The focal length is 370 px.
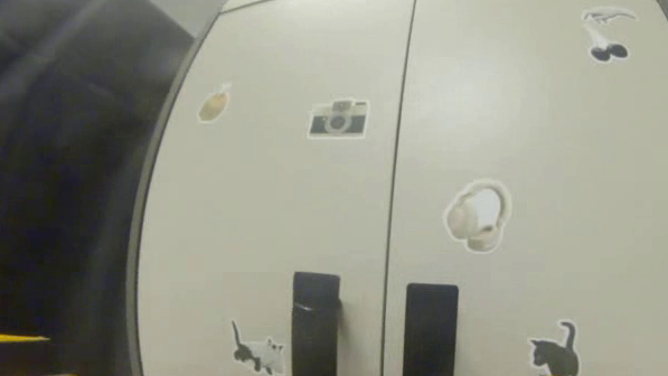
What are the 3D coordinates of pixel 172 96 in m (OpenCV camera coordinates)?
(-0.192, -0.121, 0.375)

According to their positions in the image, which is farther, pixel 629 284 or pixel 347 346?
pixel 347 346

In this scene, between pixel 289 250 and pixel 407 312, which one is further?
pixel 289 250

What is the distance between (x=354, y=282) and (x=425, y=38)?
0.240 metres

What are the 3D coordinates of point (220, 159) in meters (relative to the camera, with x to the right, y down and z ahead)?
(-0.107, -0.032, 0.323)

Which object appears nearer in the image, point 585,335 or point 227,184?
point 585,335

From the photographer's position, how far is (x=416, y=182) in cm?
24.6

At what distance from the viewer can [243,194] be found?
301 mm

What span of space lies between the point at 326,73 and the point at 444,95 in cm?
11.3

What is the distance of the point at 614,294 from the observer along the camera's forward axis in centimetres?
16.6

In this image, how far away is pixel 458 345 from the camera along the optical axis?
200 mm

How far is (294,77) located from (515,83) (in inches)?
7.66

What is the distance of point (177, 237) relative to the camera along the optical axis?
31.6 cm

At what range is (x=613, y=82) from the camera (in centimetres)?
21.0

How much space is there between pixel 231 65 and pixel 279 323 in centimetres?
29.8

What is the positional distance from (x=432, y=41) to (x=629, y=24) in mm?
194

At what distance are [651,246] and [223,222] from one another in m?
0.334

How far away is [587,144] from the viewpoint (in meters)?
0.205

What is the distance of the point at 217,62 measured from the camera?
37.7 cm

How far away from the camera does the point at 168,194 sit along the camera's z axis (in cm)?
33.6

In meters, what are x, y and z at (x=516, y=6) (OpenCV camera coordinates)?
(0.153, -0.206, 0.269)
